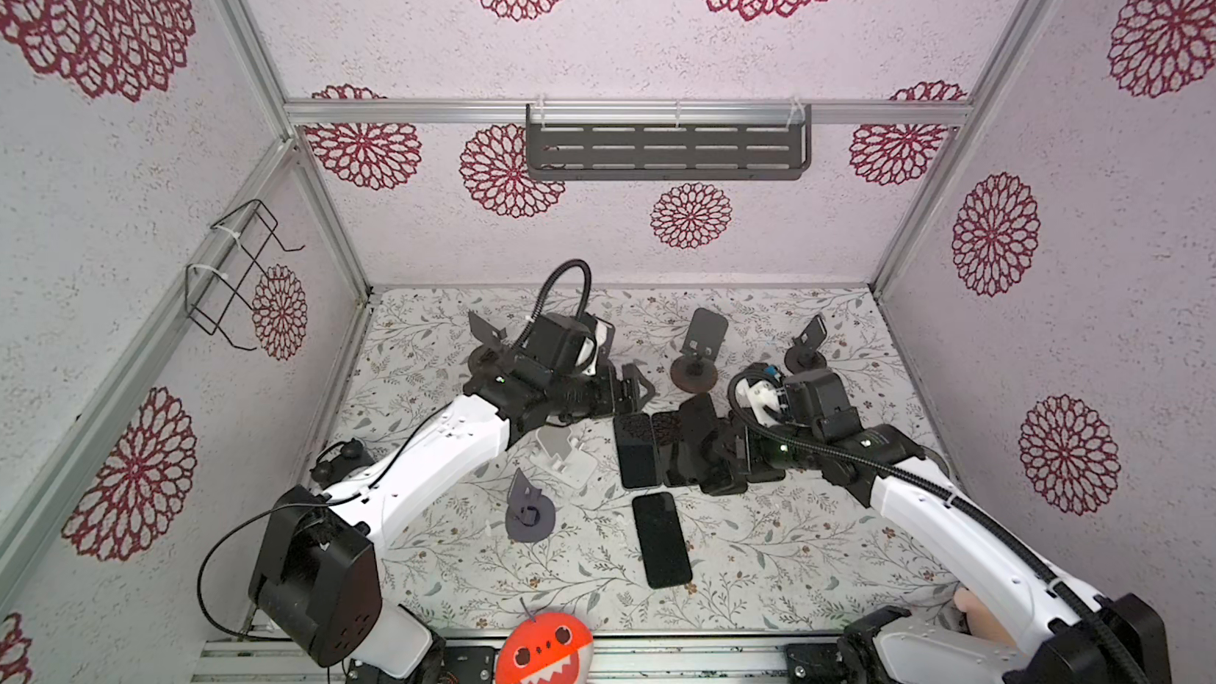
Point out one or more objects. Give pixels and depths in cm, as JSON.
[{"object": "black stand", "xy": [815, 330], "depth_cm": 103.5}, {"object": "red shark plush toy", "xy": [544, 654], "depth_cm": 69.5}, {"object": "grey round stand front", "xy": [530, 514], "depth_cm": 84.9}]
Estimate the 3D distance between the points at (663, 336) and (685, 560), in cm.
46.4
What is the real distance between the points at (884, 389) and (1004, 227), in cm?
34.7
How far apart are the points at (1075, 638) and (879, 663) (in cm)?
29.8
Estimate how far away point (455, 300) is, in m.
1.224
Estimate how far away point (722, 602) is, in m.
0.822
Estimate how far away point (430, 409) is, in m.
1.040
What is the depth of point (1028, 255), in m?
0.865
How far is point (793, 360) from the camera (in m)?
1.115
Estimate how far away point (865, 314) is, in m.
1.198
